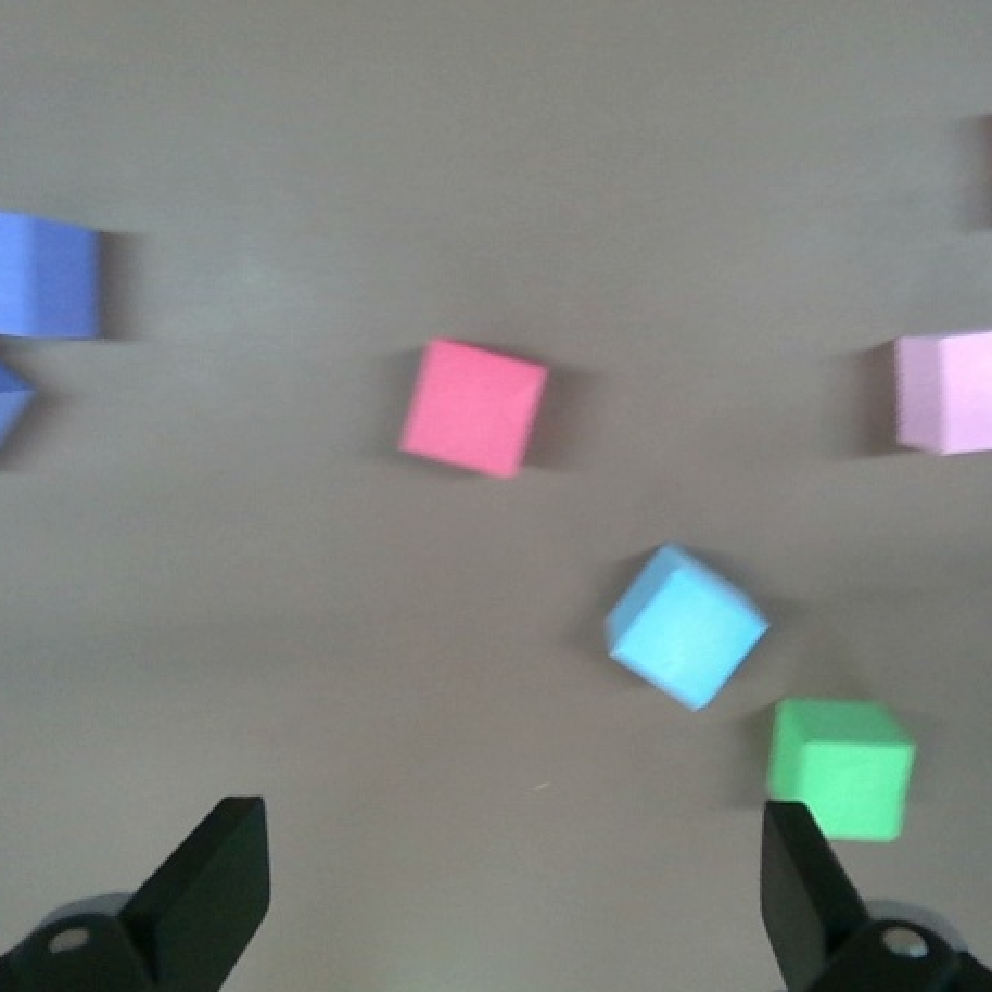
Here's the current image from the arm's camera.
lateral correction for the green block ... Right
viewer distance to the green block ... 47.4 centimetres
